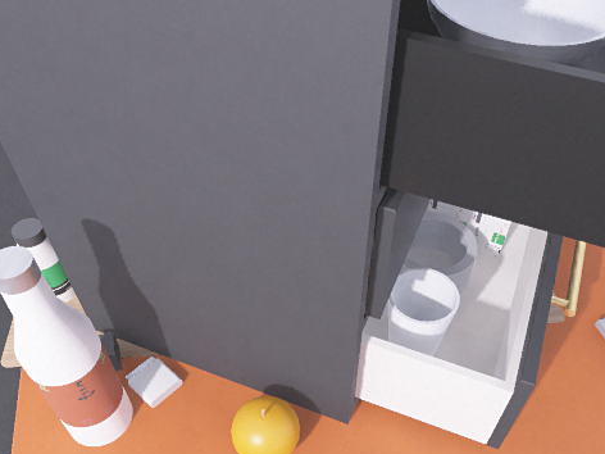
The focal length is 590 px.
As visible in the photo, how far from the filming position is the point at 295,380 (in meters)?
0.549

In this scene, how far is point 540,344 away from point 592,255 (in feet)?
1.012

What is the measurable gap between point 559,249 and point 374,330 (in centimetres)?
20.5

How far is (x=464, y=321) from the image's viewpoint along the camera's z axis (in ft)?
2.076

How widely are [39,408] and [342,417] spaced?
30.0cm

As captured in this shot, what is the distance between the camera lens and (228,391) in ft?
1.961

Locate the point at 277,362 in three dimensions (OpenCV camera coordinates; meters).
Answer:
(-0.023, 0.125, 0.539)

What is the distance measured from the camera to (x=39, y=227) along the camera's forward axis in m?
0.623

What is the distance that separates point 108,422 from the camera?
1.776 feet

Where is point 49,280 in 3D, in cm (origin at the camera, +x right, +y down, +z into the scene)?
(-27.1, 5.8, 65.0)

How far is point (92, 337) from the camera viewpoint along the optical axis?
1.585 ft

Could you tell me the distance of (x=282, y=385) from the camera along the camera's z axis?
1.859ft

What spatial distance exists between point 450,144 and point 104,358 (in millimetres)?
345

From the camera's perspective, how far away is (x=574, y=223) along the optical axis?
334 millimetres
